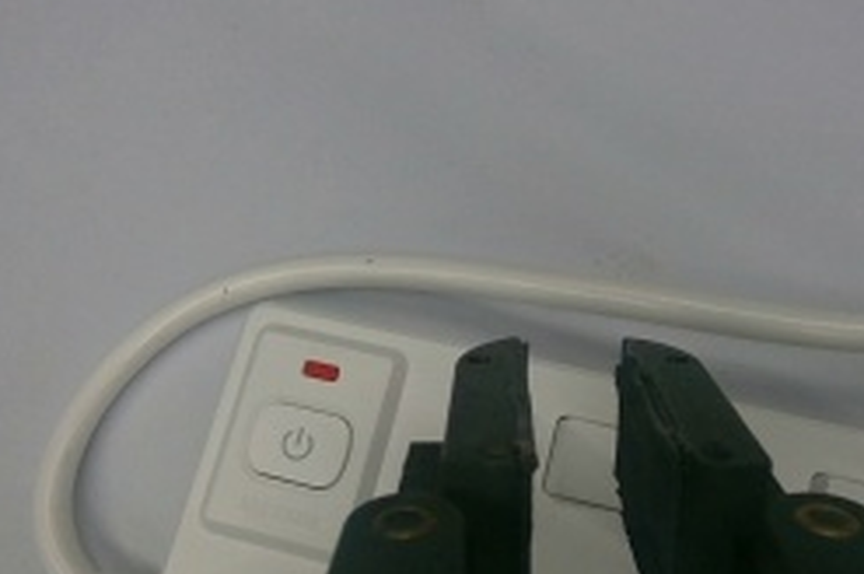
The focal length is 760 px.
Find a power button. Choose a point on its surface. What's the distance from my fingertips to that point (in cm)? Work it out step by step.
Where the fingertips would meet: at (566, 400), depth ≈ 11.2 cm
Power button: at (302, 435), depth ≈ 13.4 cm
Ahead = object depth − fingertip depth = 13.4 − 11.2 = 2.2 cm
Right of the fingertips ≈ -4.5 cm
Down from the fingertips ≈ 0.7 cm
Straight-line distance = √(ahead² + right² + down²) = √(2.2² + (-4.5)² + 0.7²) = 5.1 cm
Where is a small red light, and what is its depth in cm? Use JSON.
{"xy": [320, 369], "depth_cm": 13.6}
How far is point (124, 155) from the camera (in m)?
0.182
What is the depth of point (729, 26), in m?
0.177
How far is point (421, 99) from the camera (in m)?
0.179
